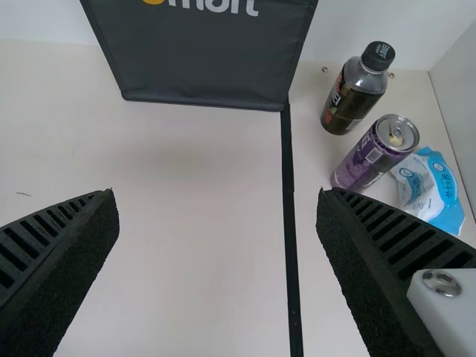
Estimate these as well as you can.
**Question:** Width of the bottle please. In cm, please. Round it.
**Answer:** ~7cm

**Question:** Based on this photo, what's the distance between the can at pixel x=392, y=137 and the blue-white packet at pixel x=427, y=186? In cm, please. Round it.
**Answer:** ~13cm

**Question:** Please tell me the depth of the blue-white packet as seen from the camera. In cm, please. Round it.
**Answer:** ~42cm

